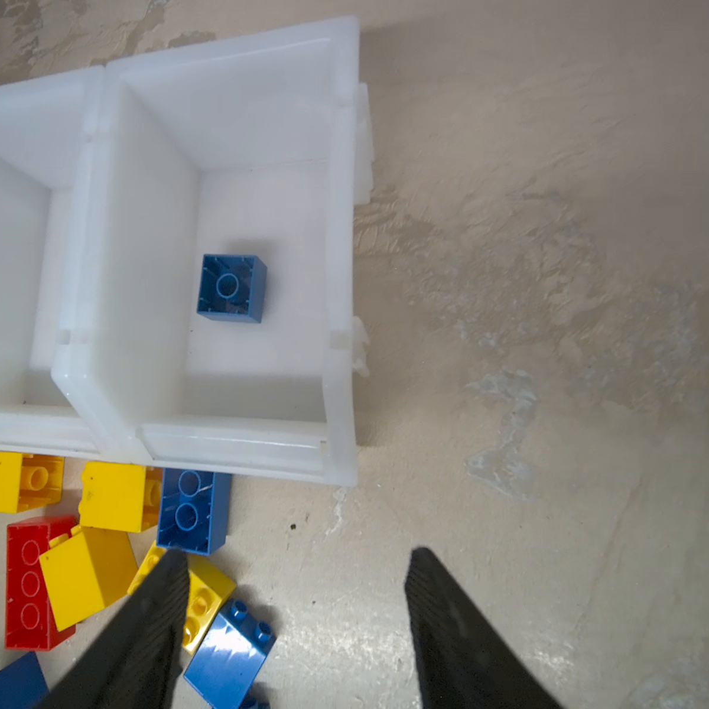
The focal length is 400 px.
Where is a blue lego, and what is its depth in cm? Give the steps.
Location: (231, 286)
Opposite edges: (200, 284), (264, 290)
Size in the image = sqrt((264 - 200)**2 + (290 - 284)**2) = 64 px
Real size ~ 3.6 cm
Depth = focal length * real size / size in the image = 400 * 3.6 / 64 = 22.5 cm
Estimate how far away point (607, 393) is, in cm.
19.0
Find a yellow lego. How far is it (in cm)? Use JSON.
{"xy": [15, 481], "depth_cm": 23.4}
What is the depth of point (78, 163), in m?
0.189
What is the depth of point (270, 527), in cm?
22.3
